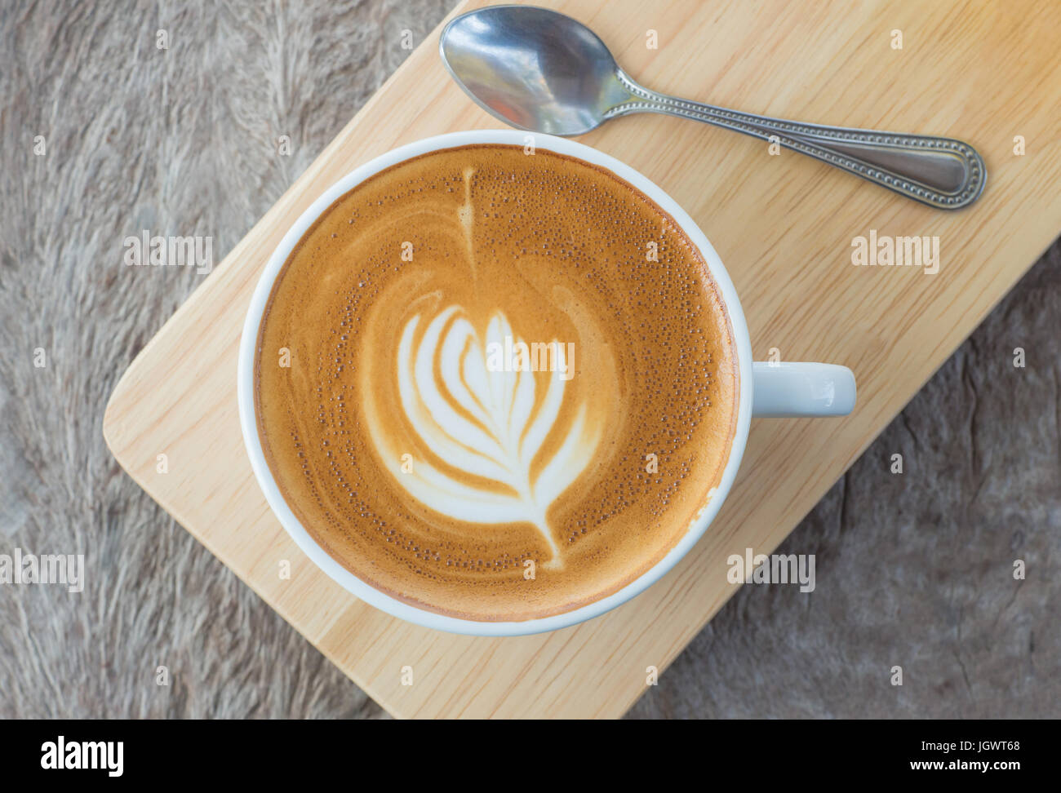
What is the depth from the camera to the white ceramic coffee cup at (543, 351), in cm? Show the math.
Opposite edges: (317, 199), (680, 561)
Physical size across the view: about 10.5 cm
Size in pixels = sqrt((680 - 317)^2 + (561 - 199)^2) = 513 px
Focal length: about 1100 px
Depth = focal length * physical size / size in pixels = 1100 * 10.5 / 513 = 22.5 cm
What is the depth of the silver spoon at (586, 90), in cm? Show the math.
Opposite edges: (441, 35), (969, 204)
Physical size across the view: about 12.9 cm
Size in pixels = sqrt((969 - 441)^2 + (204 - 35)^2) = 554 px
Depth = focal length * physical size / size in pixels = 1100 * 12.9 / 554 = 25.6 cm
